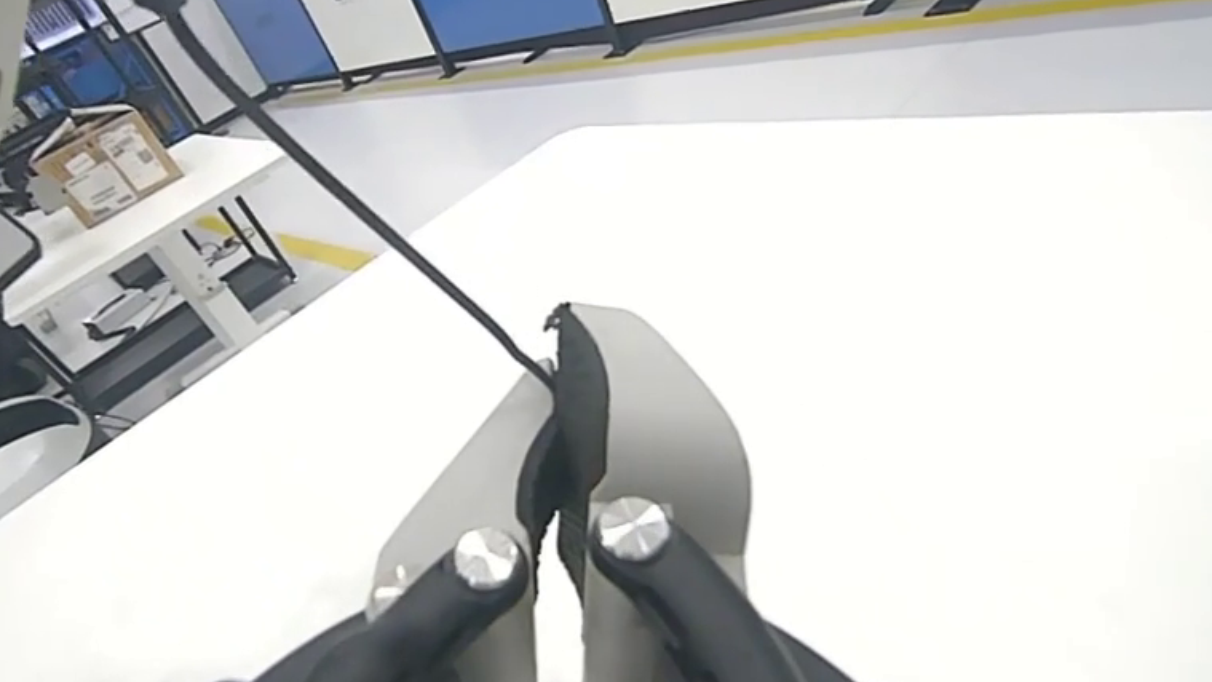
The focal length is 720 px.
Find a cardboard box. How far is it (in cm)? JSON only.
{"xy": [104, 158], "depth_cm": 154.2}
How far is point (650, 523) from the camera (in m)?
0.086
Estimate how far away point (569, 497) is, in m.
0.110
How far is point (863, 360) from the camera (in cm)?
30.2
